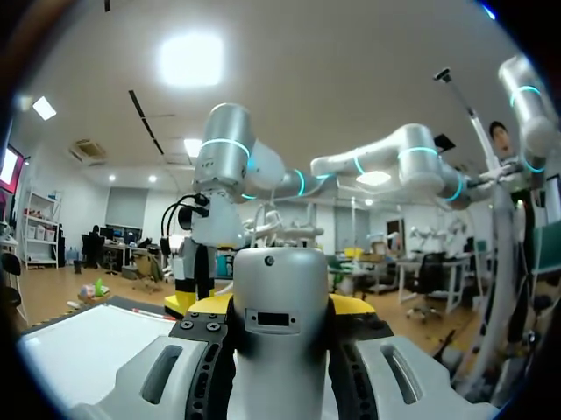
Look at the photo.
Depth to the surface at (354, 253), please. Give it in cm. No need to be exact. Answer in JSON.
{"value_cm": 439}
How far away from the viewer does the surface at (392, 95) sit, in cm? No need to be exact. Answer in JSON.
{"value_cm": 154}
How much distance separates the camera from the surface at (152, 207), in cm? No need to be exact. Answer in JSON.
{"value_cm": 405}
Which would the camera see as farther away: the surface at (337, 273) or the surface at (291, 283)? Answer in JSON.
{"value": "surface at (337, 273)"}
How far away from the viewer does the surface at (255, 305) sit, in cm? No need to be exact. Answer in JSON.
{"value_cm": 7}
